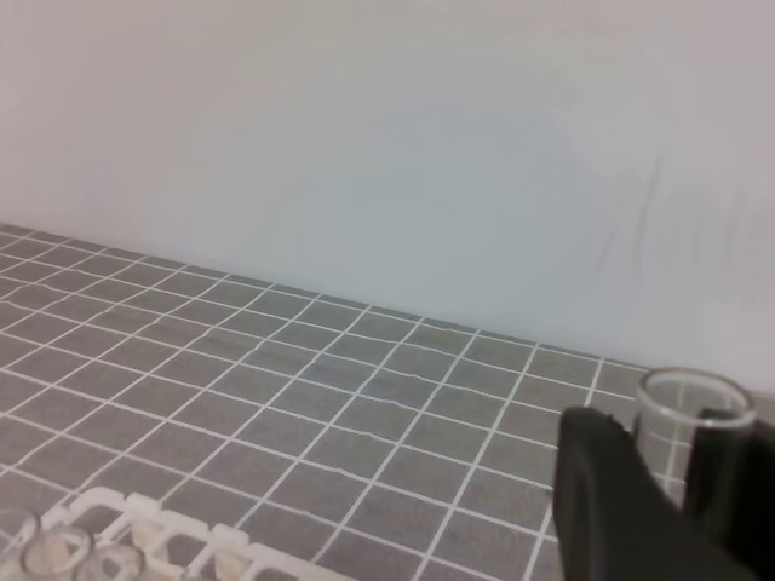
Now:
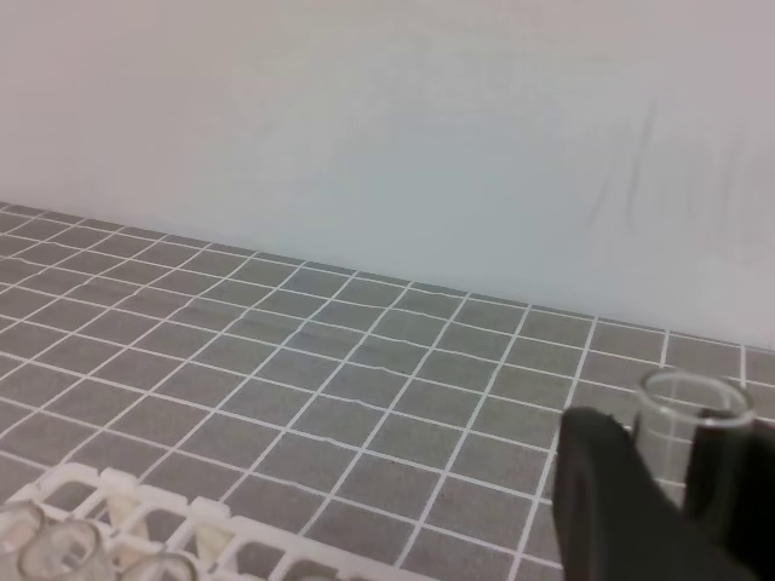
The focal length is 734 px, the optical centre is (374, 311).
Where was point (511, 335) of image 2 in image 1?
[519, 373]
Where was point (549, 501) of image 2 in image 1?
[553, 537]
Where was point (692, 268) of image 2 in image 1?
[696, 313]
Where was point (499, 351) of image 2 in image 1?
[507, 388]
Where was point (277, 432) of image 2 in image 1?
[291, 462]
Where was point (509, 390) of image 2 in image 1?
[515, 427]
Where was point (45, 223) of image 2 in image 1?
[69, 250]
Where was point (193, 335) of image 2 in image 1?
[210, 364]
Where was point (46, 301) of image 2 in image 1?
[69, 328]
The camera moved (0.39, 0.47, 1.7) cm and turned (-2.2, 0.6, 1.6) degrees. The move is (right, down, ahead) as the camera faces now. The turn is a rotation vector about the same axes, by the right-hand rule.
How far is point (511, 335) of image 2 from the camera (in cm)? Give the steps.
In image 1: (519, 373)
Lens distortion: small
Corrected for the turn = (519, 373) rotated by (2.2, -0.6, -1.6) degrees = (512, 341)
Disparity in y = 341 − 335 = 6 px, too small to triangulate
Depth by eye ≈ 52.5 cm
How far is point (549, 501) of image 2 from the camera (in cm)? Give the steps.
In image 1: (553, 537)
Lens distortion: small
Corrected for the turn = (553, 537) rotated by (2.2, -0.6, -1.6) degrees = (549, 501)
Disparity in x = 549 − 549 = 0 px, too small to triangulate
Depth by eye ≈ 37.2 cm
